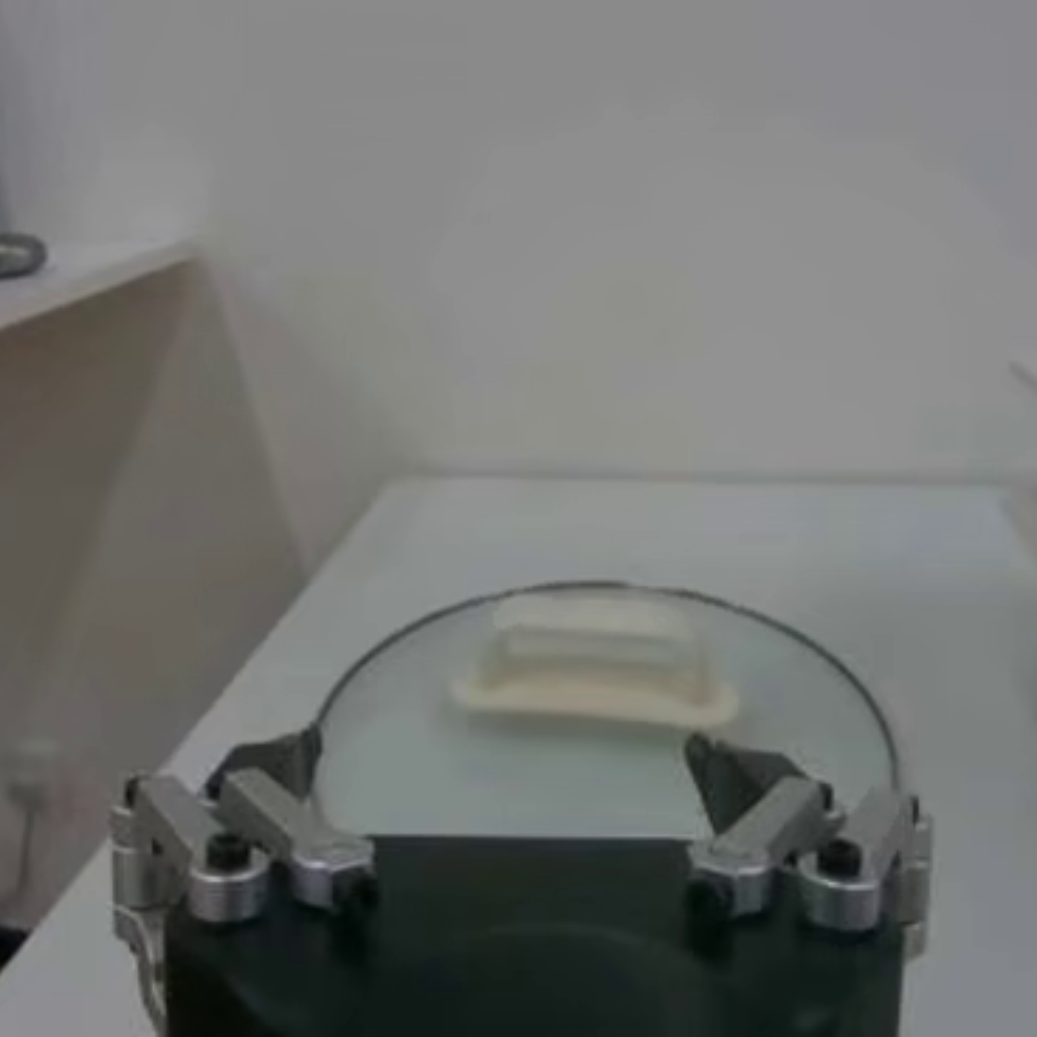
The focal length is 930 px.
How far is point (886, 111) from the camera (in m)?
0.61
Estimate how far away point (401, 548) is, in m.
0.67
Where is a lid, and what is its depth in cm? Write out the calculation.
Pixel: (441, 765)
Endpoints: (329, 706), (881, 714)
Span in pixels = sqrt((881 - 329)**2 + (714 - 706)**2) = 552 px
Physical span ~ 28.1 cm
Distance = focal length * physical span / span in pixels = 930 * 28.1 / 552 = 47.3 cm
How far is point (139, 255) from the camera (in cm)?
70.8
